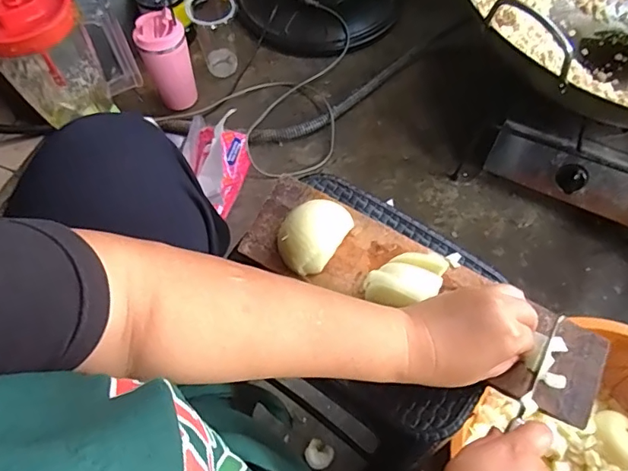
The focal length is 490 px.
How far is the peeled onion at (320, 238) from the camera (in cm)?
46.7
